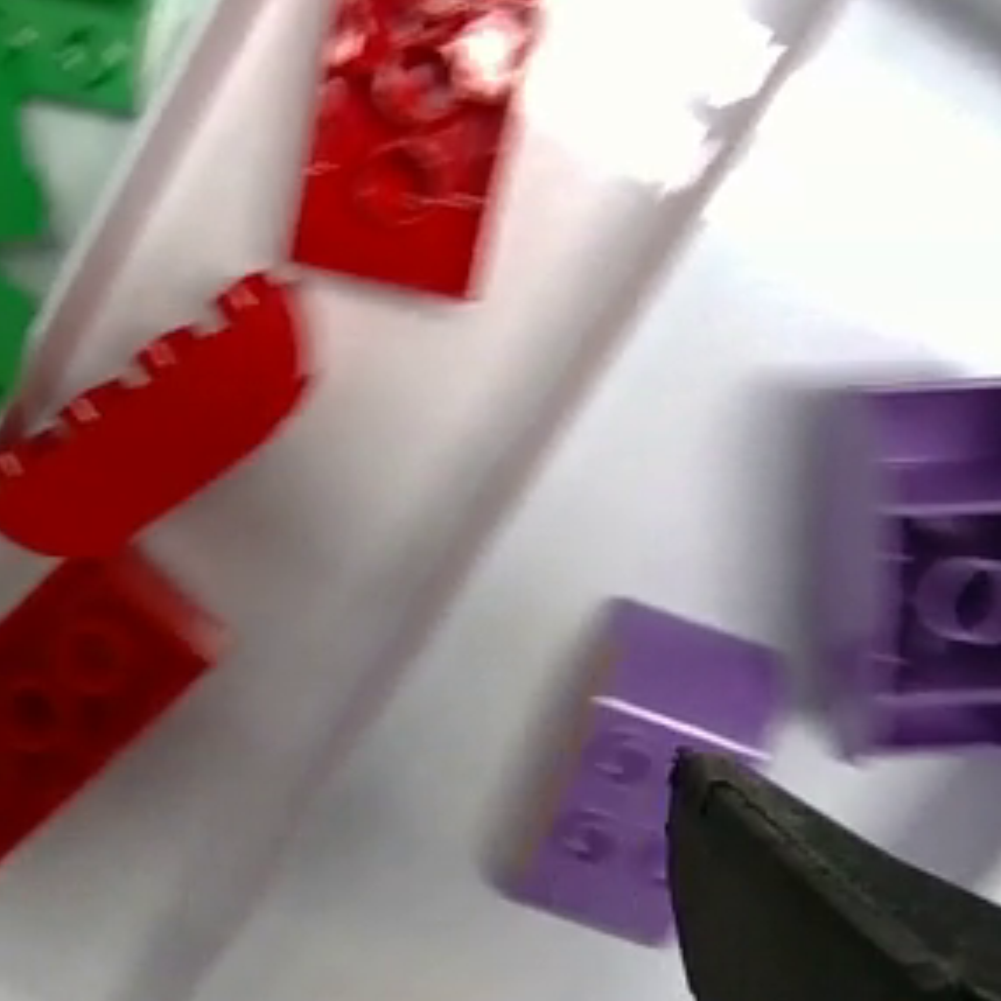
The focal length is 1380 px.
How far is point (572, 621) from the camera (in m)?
0.257
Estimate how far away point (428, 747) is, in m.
0.266
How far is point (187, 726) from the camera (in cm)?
26.8
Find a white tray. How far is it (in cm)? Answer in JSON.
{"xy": [992, 176], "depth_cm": 23.1}
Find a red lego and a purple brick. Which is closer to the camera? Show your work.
Red lego: at (432, 36), depth ≈ 21.3 cm
Purple brick: at (673, 684), depth ≈ 24.2 cm
Comparison: 21.3 < 24.2
Closer: red lego
